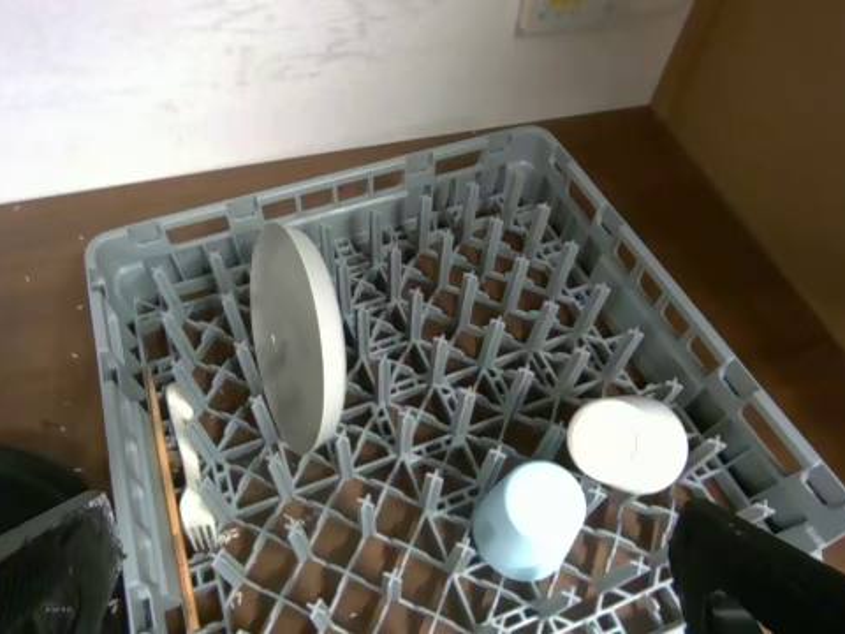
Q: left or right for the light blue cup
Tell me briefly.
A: Looks like right.
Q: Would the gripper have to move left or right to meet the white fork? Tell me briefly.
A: left
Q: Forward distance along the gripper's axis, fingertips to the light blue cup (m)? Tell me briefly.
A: About 0.226 metres, forward only.
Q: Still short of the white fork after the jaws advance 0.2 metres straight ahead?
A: yes
